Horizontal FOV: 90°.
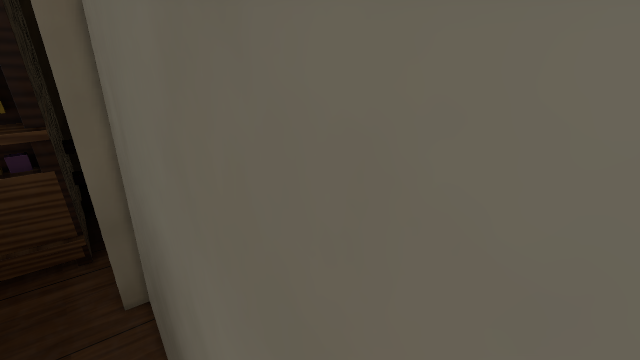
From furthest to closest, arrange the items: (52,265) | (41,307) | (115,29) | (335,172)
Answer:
(52,265) → (41,307) → (115,29) → (335,172)

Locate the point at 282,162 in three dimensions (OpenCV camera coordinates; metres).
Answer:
(-0.014, -0.007, 0.124)

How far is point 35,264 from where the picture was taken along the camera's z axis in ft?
4.728

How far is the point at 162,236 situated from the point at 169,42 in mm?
367

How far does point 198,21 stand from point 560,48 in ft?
0.540

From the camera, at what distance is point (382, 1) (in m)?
0.070

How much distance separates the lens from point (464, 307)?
70 millimetres

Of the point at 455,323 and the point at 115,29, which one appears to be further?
the point at 115,29

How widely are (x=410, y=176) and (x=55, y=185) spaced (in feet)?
5.432

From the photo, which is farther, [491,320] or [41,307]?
[41,307]

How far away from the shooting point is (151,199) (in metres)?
0.515

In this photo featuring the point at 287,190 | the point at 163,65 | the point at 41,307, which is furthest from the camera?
the point at 41,307

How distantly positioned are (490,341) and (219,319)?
0.268 m

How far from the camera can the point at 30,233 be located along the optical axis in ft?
4.457

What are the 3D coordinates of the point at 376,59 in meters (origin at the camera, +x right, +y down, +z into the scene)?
(0.013, -0.028, 0.075)

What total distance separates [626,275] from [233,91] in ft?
0.466

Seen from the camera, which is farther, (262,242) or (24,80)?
(24,80)

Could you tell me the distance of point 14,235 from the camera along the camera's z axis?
1327 millimetres

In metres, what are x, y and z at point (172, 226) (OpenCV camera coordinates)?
(-0.180, 0.057, 0.394)

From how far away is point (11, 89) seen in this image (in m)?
1.079

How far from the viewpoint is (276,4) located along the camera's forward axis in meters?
0.103

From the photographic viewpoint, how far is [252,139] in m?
0.142

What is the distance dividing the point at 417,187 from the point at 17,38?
1498mm
